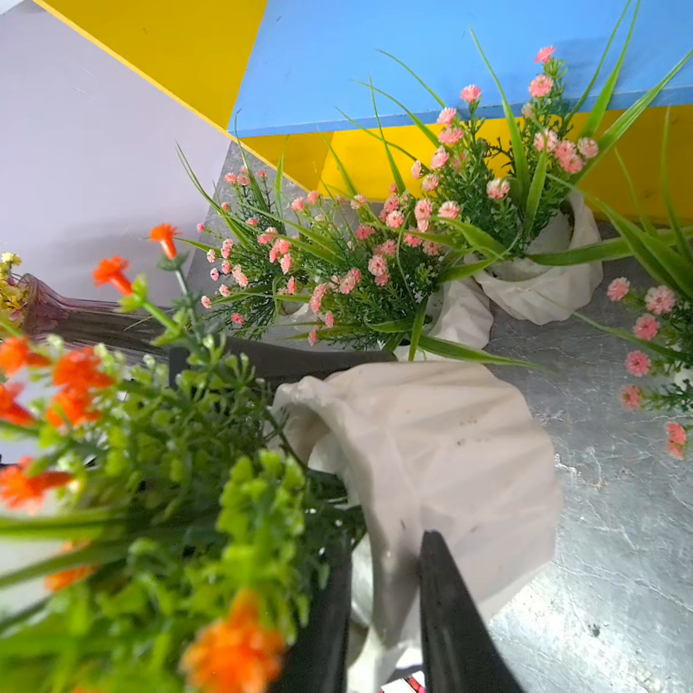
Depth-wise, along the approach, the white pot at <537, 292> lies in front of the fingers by 19 cm.
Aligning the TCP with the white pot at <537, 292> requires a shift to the right.
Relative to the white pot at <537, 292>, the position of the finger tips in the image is lower.
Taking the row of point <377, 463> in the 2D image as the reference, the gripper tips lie below it.
